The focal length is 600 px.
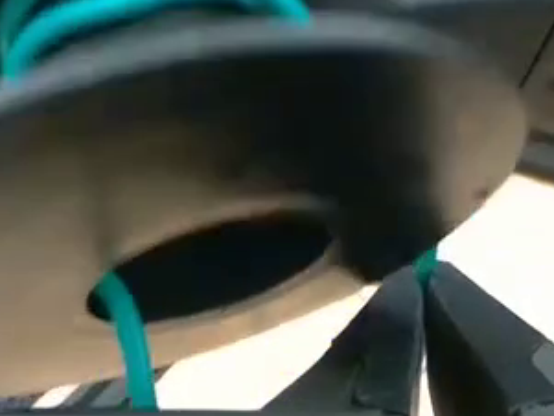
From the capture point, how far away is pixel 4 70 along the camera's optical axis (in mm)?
65

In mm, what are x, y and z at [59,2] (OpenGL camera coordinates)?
(-22, 21, -64)

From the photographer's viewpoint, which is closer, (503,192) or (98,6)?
(98,6)

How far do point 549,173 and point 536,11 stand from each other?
42.0 cm

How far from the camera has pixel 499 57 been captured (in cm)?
7.9

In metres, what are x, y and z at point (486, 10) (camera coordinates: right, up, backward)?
(0.027, 0.025, -0.073)

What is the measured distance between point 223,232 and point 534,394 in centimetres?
4.2

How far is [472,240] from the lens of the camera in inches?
15.83

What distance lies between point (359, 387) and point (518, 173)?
1.461 ft

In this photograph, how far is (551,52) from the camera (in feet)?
0.258

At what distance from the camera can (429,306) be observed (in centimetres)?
8.9

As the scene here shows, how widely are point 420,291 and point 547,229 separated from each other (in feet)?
1.183

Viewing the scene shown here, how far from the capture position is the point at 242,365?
0.327 meters

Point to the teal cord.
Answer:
(424, 269)

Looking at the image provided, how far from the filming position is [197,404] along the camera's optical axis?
0.311 meters

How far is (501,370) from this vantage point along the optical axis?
64 millimetres

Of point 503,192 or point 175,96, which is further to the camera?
point 503,192
